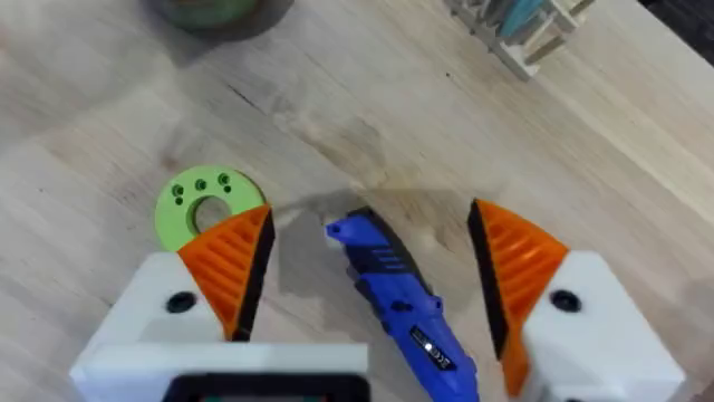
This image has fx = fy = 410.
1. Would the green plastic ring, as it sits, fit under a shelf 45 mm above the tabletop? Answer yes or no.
yes
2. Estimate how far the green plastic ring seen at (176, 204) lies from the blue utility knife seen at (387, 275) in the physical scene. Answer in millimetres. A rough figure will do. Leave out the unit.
186
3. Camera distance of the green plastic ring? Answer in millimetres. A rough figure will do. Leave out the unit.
340
